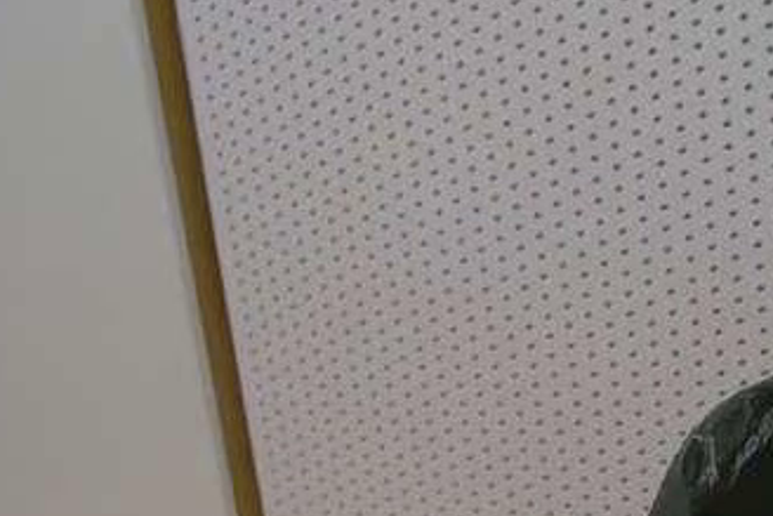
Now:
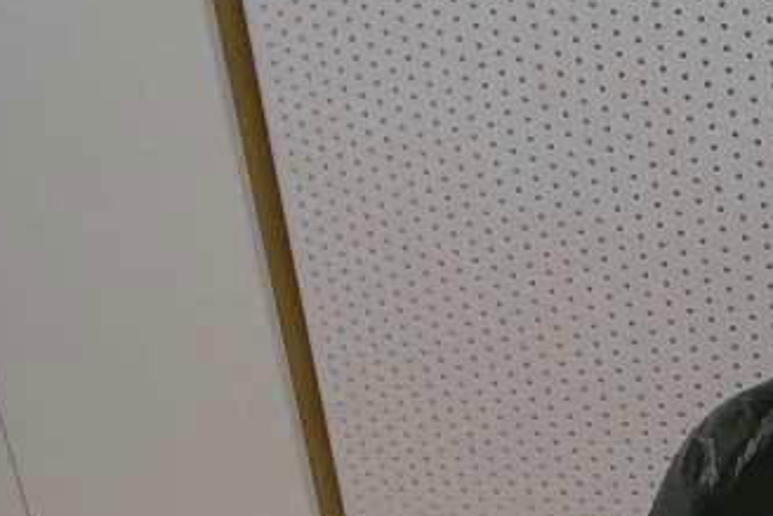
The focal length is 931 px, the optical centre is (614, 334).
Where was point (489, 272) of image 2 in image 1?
[427, 306]
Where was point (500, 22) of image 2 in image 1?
[445, 45]
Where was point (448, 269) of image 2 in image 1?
[385, 298]
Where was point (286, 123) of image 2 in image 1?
[218, 142]
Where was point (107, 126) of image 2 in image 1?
[29, 139]
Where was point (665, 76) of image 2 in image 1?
[616, 108]
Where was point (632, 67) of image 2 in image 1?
[582, 97]
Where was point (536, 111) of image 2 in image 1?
[480, 140]
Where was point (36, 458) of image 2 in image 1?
out of view
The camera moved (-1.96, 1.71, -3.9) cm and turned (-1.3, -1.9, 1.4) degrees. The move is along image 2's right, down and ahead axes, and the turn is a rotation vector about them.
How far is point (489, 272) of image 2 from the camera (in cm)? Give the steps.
Match in image 1: (427, 306)
Lens distortion: small
With the camera's turn undone = (427, 306) rotated by (1.3, 1.9, -1.4) degrees = (458, 289)
Parallax in x = 458 − 489 = -31 px
Pixels from centre = 458 − 614 = -156 px
Depth = (focal length × move right − pixels from centre × move ahead) / parallax = (931 × (-1.96) − (-156) × (-3.9)) / (-31) = (-1824.76 − 608.4) / (-31) = -2433.16 / (-31) = 78.5 cm
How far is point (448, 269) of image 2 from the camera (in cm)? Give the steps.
Match in image 1: (385, 298)
Lens distortion: small
With the camera's turn undone = (385, 298) rotated by (1.3, 1.9, -1.4) degrees = (416, 282)
Parallax in x = 416 − 448 = -32 px
Pixels from centre = 416 − 614 = -198 px
Depth = (focal length × move right − pixels from centre × move ahead) / parallax = (931 × (-1.96) − (-198) × (-3.9)) / (-32) = (-1824.76 − 772.2) / (-32) = -2596.96 / (-32) = 81.2 cm
